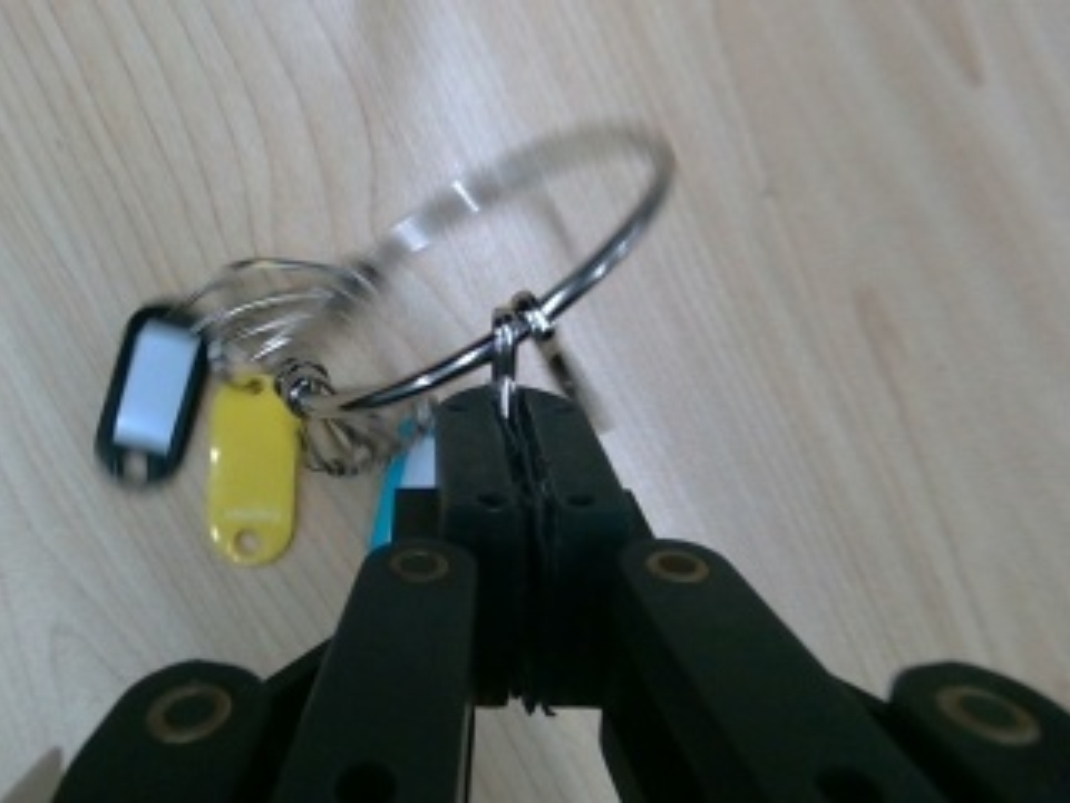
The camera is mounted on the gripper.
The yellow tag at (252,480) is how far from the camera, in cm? 17.6 centimetres
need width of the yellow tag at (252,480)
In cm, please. 2.0 centimetres
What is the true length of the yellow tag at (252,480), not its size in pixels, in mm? 46 millimetres
